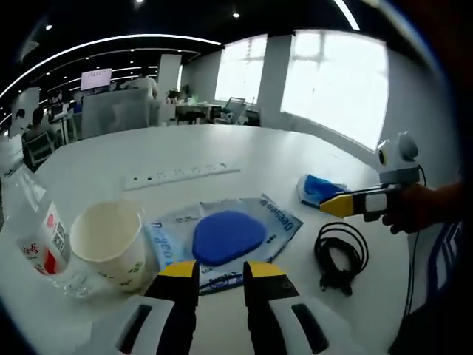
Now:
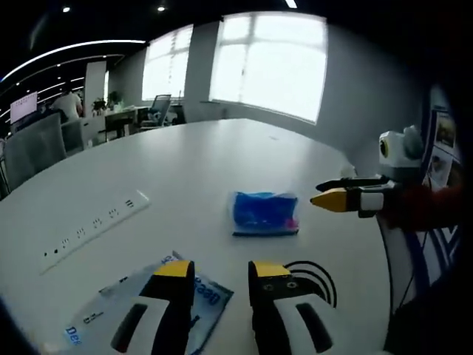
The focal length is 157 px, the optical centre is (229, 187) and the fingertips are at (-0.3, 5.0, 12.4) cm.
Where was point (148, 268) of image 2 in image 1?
[243, 199]
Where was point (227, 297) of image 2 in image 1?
[298, 226]
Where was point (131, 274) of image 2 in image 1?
[229, 199]
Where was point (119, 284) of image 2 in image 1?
[220, 202]
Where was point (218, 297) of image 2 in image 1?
[292, 225]
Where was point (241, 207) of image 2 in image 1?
[310, 185]
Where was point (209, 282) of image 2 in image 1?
[288, 214]
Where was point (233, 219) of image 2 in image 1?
[304, 190]
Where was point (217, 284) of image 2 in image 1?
[293, 216]
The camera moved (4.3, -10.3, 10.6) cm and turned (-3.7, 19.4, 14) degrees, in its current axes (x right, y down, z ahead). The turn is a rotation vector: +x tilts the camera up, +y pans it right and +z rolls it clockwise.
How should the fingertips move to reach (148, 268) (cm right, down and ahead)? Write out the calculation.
Same point in image 1: (243, 199)
Lens distortion: too large to triangulate
Estimated depth ≈ 17.6 cm
Right of the camera ≈ -11.3 cm
Down from the camera ≈ 11.3 cm
From the fingertips = (right, down, depth) - fingertips = (-11.3, 11.3, 17.6) - (-0.3, 5.0, 12.4) = (-11.0, 6.3, 5.2) cm
Would the fingertips close on that exact spot? no
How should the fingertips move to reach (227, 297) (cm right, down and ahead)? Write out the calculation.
Same point in image 1: (298, 226)
Lens distortion: too large to triangulate
Estimated depth ≈ 16.5 cm
Right of the camera ≈ -0.3 cm
Down from the camera ≈ 14.1 cm
From the fingertips = (right, down, depth) - fingertips = (-0.3, 14.1, 16.5) - (-0.3, 5.0, 12.4) = (0.0, 9.1, 4.1) cm
Would the fingertips close on that exact spot? no
